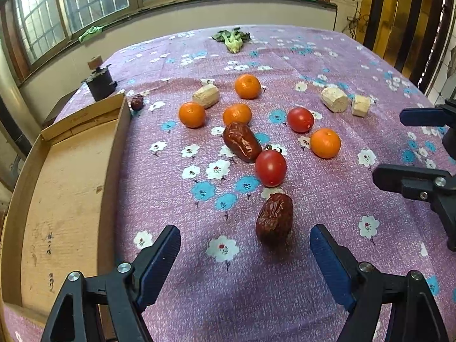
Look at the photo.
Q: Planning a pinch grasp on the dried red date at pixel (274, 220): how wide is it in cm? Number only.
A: 3
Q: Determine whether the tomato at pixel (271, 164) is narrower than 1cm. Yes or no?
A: no
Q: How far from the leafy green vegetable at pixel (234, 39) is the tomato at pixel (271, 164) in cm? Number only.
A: 39
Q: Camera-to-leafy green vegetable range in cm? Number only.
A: 39
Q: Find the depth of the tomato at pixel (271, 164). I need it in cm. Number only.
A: 17
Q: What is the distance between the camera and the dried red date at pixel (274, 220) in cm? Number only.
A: 14
